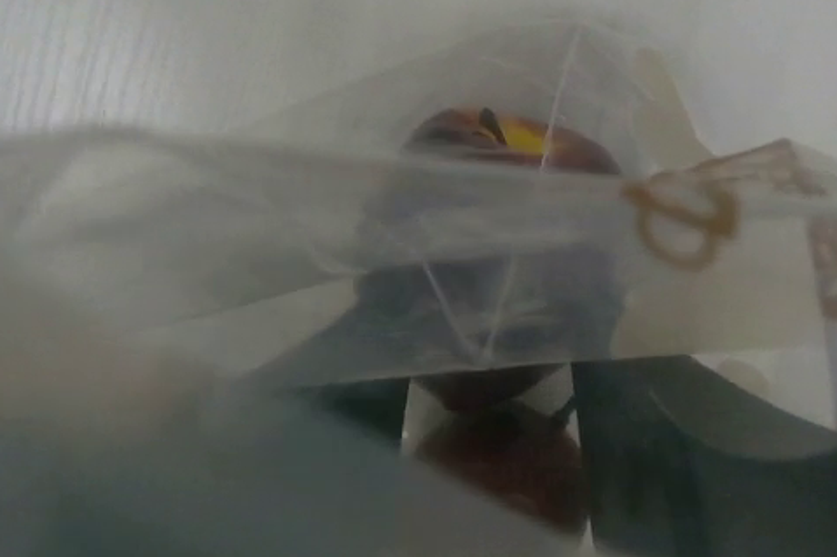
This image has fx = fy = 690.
(1) Is the zip-top bag at column 210, row 222 still farther away than 4 centimetres along the line the tool tip is pointing? (Y/N)
Solution: Y.
(2) Which side of the fingers is the zip-top bag at column 210, row 222 on, and how far over, in centimetres? Reply in plain English.
Solution: To line the gripper up with the zip-top bag at column 210, row 222, it needs to move 9.4 centimetres to the left.
